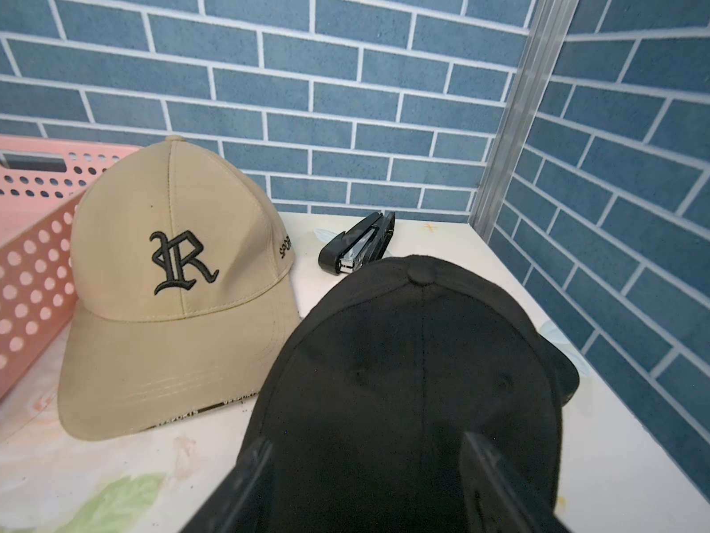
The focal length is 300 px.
How far off is the black cap located at column 415, row 360 from whoever took this picture?
Roughly 12.6 cm
Please report the distance between the lens and the tan cap located at column 170, row 286.
Roughly 23.3 cm
What's the left-right and up-down distance between where the gripper is pointing and the black cap located at column 415, row 360?
2.2 cm to the right; 0.2 cm up
